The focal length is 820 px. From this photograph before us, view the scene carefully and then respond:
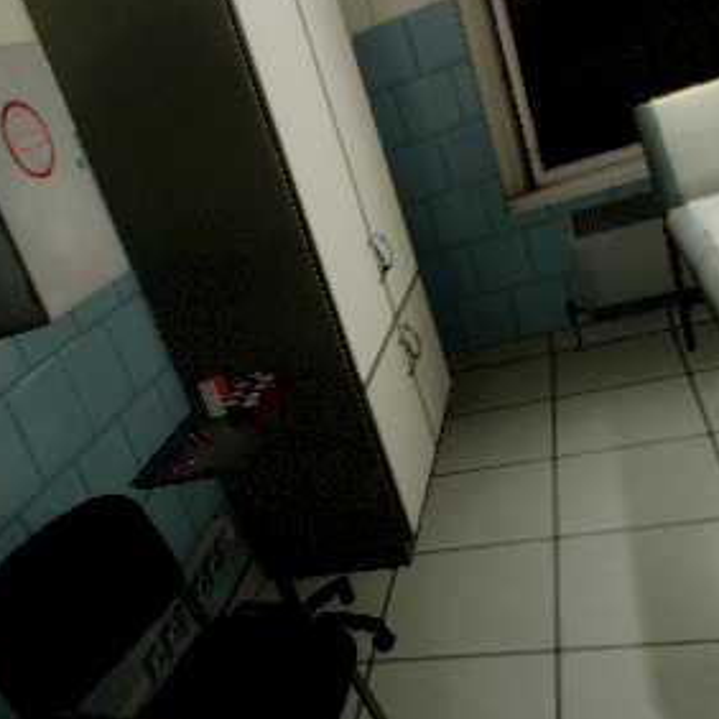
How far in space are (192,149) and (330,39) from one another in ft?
3.07

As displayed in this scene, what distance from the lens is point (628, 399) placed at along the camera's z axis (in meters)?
3.29

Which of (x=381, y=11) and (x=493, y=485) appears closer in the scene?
(x=493, y=485)

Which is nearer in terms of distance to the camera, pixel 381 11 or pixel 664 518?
pixel 664 518

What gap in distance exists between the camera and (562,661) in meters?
2.09

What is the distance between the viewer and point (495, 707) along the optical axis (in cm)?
200

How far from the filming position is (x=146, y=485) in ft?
6.35

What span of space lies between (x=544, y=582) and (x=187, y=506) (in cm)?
107

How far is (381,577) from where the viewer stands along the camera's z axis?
2.64 m

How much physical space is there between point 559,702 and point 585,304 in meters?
2.07

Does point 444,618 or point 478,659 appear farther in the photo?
point 444,618

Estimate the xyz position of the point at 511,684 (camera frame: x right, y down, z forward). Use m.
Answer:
(0.36, 0.81, 2.06)

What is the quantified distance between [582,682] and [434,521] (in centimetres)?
92

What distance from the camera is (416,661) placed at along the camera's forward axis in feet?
7.31

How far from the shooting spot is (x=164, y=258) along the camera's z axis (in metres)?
2.38

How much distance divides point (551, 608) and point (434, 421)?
1.04 metres

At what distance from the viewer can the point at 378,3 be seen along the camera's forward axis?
3494mm

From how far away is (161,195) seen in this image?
2300 millimetres

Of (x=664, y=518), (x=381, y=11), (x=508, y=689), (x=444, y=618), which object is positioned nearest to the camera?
(x=508, y=689)

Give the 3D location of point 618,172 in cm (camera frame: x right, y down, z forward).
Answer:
(103, -76, 354)

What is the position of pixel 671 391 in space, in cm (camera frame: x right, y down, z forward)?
(115, 13, 325)

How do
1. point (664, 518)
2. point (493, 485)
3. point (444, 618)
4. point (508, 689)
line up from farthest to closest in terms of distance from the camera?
point (493, 485) → point (664, 518) → point (444, 618) → point (508, 689)

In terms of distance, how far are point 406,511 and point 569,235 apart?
1612 mm
